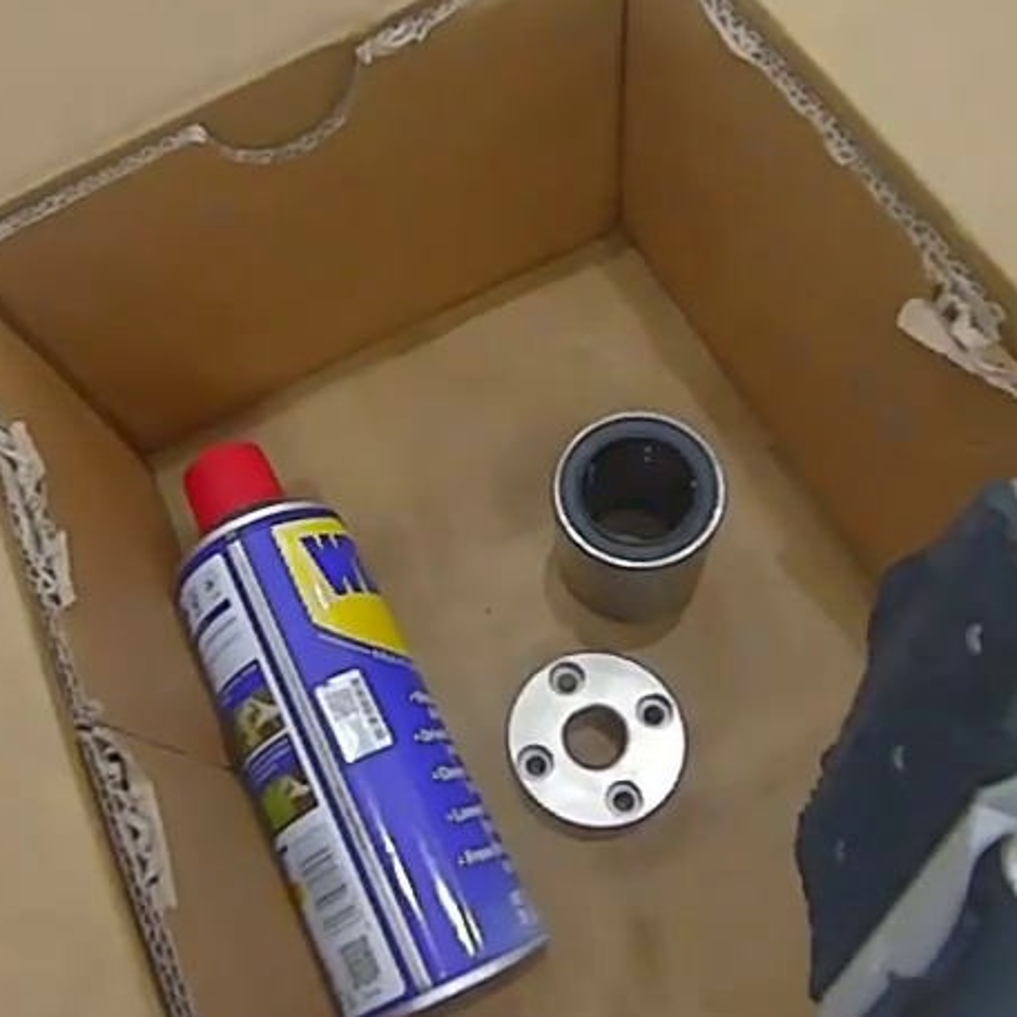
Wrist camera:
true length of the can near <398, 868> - 19.5 centimetres.
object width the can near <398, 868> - 6.3 centimetres.
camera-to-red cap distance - 37.6 centimetres.
